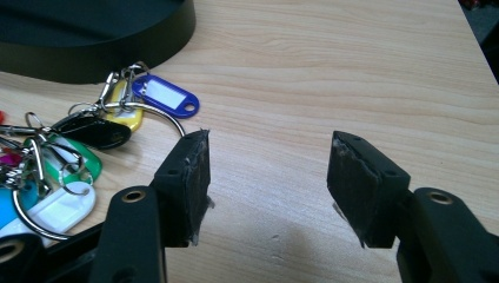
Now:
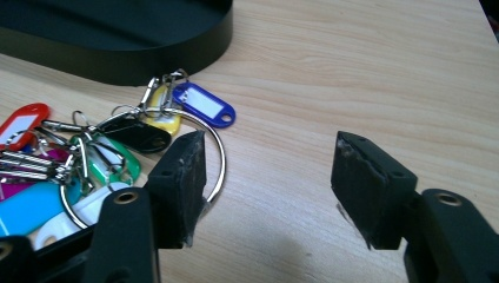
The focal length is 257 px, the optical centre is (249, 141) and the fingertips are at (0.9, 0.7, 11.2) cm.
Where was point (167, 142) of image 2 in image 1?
[126, 136]
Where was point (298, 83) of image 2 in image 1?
[263, 66]
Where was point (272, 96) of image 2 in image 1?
[237, 81]
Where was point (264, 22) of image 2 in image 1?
[227, 9]
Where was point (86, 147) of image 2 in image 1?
[41, 149]
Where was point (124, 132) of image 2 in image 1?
[82, 131]
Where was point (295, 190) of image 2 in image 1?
[262, 173]
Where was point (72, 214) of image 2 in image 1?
[27, 219]
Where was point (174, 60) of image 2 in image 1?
[133, 52]
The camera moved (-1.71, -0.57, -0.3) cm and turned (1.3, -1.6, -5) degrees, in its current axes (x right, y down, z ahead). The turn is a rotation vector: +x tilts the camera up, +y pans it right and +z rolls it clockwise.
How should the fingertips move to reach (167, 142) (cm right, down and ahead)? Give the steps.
Same point in image 1: (126, 136)
Lens distortion: small
With the camera's turn undone = (126, 136) rotated by (-1.3, 1.6, 5) degrees = (135, 132)
Disparity in x = 135 - 167 = -32 px
Pixels from centre = 135 - 249 = -114 px
Depth = (focal length · move right - pixels from centre · move ahead) / disparity = (257 · (-1.71) - (-114) · (-0.3)) / (-32) = (-439.47 - 34.2) / (-32) = -473.67 / (-32) = 14.8 cm
Right of the camera = (x - centre x) · depth / focal length = (167 - 249) · 14.8 / 257 = -4.7 cm
Down from the camera = (y - centre y) · depth / focal length = (142 - 141) · 14.8 / 257 = 0.1 cm
From the fingertips = (right, down, depth) - fingertips = (-4.7, 0.1, 14.8) - (0.9, 0.7, 11.2) = (-5.6, -0.6, 3.6) cm
Between the fingers? no
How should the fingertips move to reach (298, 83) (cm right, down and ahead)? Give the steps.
Same point in image 1: (263, 66)
Lens distortion: small
With the camera's turn undone = (263, 66) rotated by (-1.3, 1.6, 5) degrees = (276, 74)
Disparity in x = 276 - 298 = -22 px
Pixels from centre = 276 - 249 = 27 px
Depth = (focal length · move right - pixels from centre · move ahead) / disparity = (257 · (-1.71) - 27 · (-0.3)) / (-22) = (-439.47 - (-8.1)) / (-22) = -431.37 / (-22) = 19.6 cm
Right of the camera = (x - centre x) · depth / focal length = (298 - 249) · 19.6 / 257 = 3.7 cm
Down from the camera = (y - centre y) · depth / focal length = (83 - 141) · 19.6 / 257 = -4.4 cm
From the fingertips = (right, down, depth) - fingertips = (3.7, -4.4, 19.6) - (0.9, 0.7, 11.2) = (2.8, -5.1, 8.4) cm
Between the fingers? no
